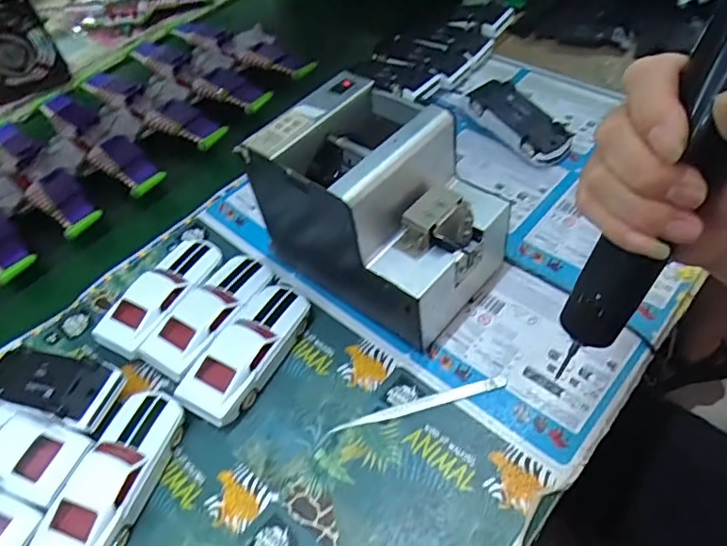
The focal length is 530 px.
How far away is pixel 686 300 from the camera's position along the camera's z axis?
446mm

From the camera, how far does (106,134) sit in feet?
2.278

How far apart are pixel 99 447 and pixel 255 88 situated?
0.505 meters

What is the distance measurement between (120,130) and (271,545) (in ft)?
1.817

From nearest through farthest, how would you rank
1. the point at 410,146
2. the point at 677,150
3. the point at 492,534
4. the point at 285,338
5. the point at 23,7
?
the point at 677,150, the point at 492,534, the point at 410,146, the point at 285,338, the point at 23,7

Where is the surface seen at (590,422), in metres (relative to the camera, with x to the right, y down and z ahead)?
(0.167, 0.110, 0.393)

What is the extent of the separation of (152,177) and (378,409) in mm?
381

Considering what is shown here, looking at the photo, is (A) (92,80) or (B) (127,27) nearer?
(A) (92,80)

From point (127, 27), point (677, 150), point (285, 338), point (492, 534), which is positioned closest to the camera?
point (677, 150)

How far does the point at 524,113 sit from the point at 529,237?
0.161 meters

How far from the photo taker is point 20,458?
394 mm

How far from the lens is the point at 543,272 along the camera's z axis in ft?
1.590

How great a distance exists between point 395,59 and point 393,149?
347mm

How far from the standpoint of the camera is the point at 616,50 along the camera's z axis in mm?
685

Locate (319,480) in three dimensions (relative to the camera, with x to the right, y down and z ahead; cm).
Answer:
(-3.3, 15.3, 39.3)

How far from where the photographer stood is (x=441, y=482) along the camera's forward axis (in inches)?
15.03

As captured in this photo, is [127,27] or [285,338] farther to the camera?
[127,27]

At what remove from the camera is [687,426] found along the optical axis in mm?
579

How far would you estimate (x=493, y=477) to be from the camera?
14.93 inches

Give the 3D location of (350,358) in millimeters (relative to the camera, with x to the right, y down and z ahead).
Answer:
(-11, 73, 456)

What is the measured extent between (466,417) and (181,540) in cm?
22.4

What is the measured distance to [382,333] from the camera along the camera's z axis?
46.4 centimetres

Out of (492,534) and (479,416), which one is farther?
(479,416)
